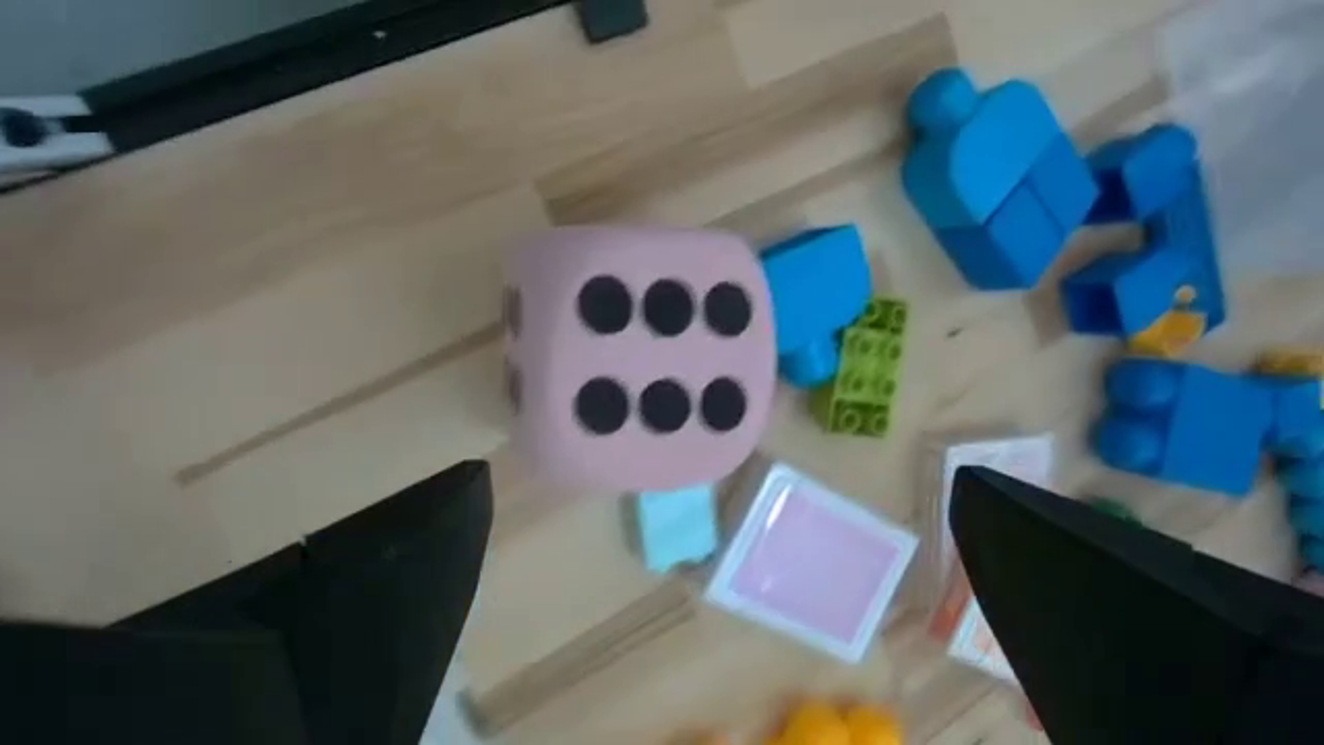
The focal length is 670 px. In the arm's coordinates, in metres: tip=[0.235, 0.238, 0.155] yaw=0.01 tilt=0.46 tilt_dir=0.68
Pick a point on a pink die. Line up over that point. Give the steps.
Pink die: at (642, 354)
Where the gripper would land: (586, 416)
Offset right in the image ≈ 0.016 m
Offset up in the image ≈ 0.018 m
Image right, in the arm's axes = (cos(yaw), sin(yaw)) = (cos(0.01), sin(0.01)) = (1.000, 0.010)
Image up, in the arm's axes = (-sin(yaw), cos(yaw)) = (-0.010, 1.000)
Move = offset right × image right + offset up × image up = 0.016 × (1.000, 0.010) + 0.018 × (-0.010, 1.000) = (0.016, 0.018) m
Goal = tip + move = (0.235, 0.238) + (0.016, 0.018) = (0.251, 0.256) m
Length of the move = √(0.016² + 0.018²) = 0.024 m
Lined up to begin with (within 0.02 m)? 0.024 ≥ 0.02, so no
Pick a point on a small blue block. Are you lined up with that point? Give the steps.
Small blue block: at (677, 514)
Where the gripper would land: (586, 416)
Offset right in the image ≈ 0.055 m
Offset up in the image ≈ -0.052 m
Image right, in the arm's axes = (cos(yaw), sin(yaw)) = (cos(0.01), sin(0.01)) = (1.000, 0.010)
Image up, in the arm's axes = (-sin(yaw), cos(yaw)) = (-0.010, 1.000)
Move = offset right × image right + offset up × image up = 0.055 × (1.000, 0.010) + (-0.052) × (-0.010, 1.000) = (0.056, -0.051) m
Goal = tip + move = (0.235, 0.238) + (0.056, -0.051) = (0.291, 0.187) m
Length of the move = √(0.056² + (-0.051)²) = 0.076 m
Lined up (within 0.02 m)? 0.076 ≥ 0.02, so no
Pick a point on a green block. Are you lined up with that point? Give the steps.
Green block: at (853, 402)
Where the gripper would land: (586, 416)
Offset right in the image ≈ 0.138 m
Offset up in the image ≈ -0.008 m (as if seen from straight overhead; perspective puts the point's pixel above the landing spot)
Image right, in the arm's axes = (cos(yaw), sin(yaw)) = (cos(0.01), sin(0.01)) = (1.000, 0.010)
Image up, in the arm's axes = (-sin(yaw), cos(yaw)) = (-0.010, 1.000)
Move = offset right × image right + offset up × image up = 0.138 × (1.000, 0.010) + (-0.008) × (-0.010, 1.000) = (0.138, -0.007) m
Goal = tip + move = (0.235, 0.238) + (0.138, -0.007) = (0.373, 0.231) m
Length of the move = √(0.138² + (-0.007)²) = 0.138 m
Lined up (within 0.02 m)? 0.138 ≥ 0.02, so no
